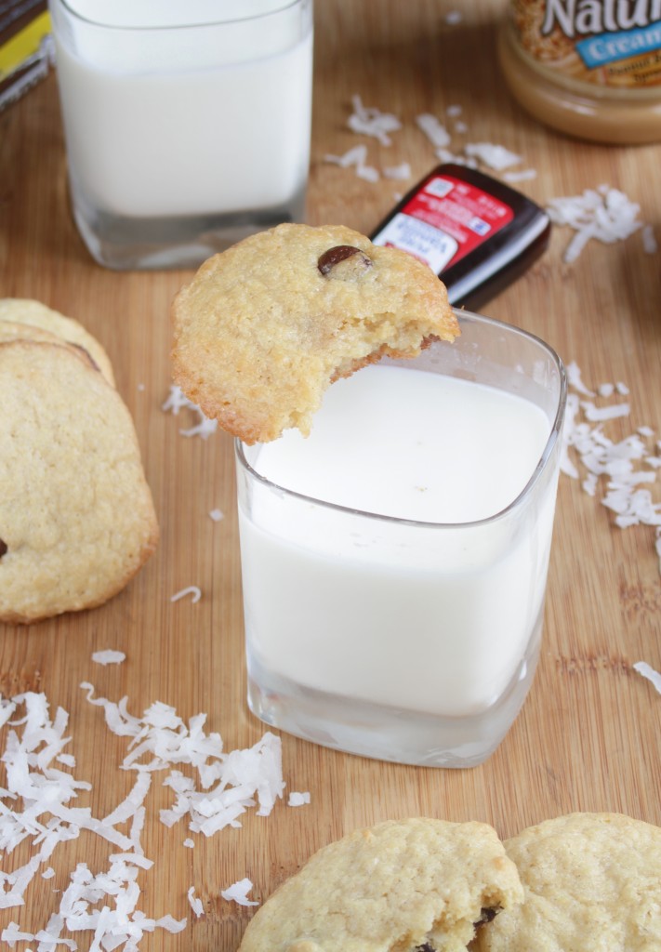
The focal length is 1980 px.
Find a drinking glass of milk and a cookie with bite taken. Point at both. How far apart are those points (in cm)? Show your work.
Drinking glass of milk: at (407, 551), depth ≈ 45.5 cm
Cookie with bite taken: at (298, 322), depth ≈ 46.7 cm
Offset across the image ≈ 5.9 cm
Depth offset = 46.7 - 45.5 = 1.2 cm
Straight-line distance = √(offset across the image² + depth offset²) = √(5.9² + 1.2²) = 6.0 cm
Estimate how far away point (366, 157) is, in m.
0.67
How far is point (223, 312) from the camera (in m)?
0.47
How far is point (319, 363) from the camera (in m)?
0.46
